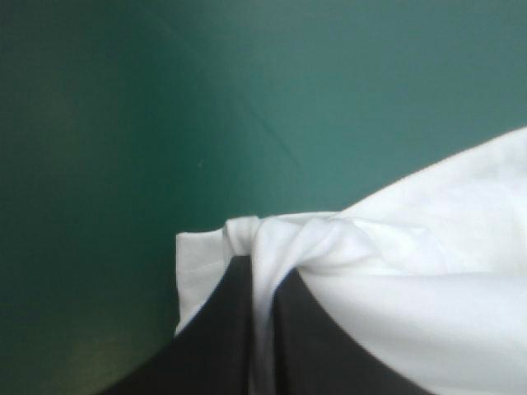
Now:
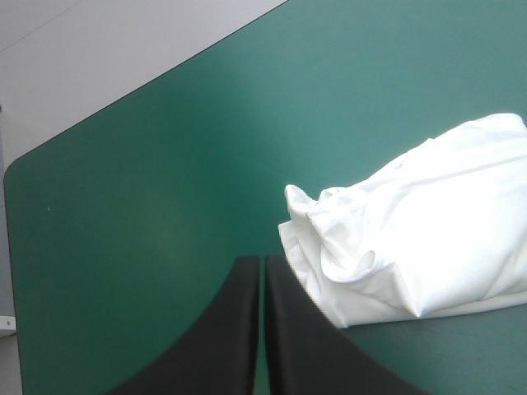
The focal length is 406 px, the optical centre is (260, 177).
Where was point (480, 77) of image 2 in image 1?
out of view
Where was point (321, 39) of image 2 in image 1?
out of view
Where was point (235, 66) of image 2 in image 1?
out of view
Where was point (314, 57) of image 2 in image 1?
out of view
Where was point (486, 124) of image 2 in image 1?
out of view
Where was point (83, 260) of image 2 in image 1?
out of view
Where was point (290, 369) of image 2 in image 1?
on the gripper
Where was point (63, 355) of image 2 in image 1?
out of view
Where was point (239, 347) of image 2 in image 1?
on the gripper
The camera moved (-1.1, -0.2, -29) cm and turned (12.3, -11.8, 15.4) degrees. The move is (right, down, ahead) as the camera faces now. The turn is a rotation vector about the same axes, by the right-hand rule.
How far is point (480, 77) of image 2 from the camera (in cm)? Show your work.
Same point in image 1: out of view, so can't triangulate
Estimated depth ≈ 46.9 cm
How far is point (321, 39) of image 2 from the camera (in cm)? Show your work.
Same point in image 1: out of view, so can't triangulate
Estimated depth ≈ 56.3 cm
